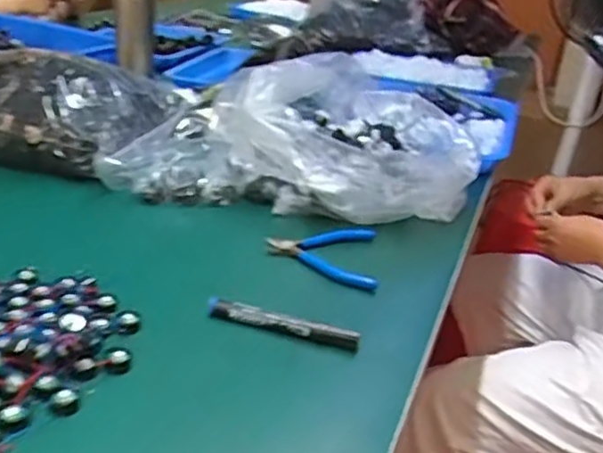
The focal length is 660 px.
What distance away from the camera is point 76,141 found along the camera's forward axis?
2.574 ft

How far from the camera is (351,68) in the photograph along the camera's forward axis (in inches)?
38.50

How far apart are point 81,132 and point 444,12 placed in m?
1.279

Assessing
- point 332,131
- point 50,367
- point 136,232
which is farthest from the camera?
point 332,131

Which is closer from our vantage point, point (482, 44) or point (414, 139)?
point (414, 139)

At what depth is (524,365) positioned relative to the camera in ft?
3.108

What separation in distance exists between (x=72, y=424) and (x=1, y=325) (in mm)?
119

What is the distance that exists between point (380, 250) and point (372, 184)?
0.075m

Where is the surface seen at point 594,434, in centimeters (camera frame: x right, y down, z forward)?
(38.4, 27.3, 89.0)

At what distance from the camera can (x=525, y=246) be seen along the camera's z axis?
147.2 cm

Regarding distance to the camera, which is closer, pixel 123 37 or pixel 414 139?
pixel 414 139

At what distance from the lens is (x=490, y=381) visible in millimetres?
936

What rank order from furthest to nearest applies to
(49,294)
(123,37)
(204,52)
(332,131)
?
1. (204,52)
2. (123,37)
3. (332,131)
4. (49,294)

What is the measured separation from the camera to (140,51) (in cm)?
112.6

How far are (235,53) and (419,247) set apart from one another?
0.807 meters

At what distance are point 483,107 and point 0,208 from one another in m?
0.864

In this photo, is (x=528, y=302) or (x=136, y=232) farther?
(x=528, y=302)

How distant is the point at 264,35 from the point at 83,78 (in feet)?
3.333

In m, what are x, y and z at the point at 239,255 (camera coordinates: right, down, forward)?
(-0.075, 0.035, 0.797)

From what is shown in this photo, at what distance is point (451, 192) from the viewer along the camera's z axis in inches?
32.50

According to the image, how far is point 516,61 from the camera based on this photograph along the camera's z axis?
6.668 ft

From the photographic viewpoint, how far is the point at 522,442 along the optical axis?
0.925 m

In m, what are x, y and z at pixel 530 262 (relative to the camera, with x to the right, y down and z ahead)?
(0.443, 0.070, 1.309)
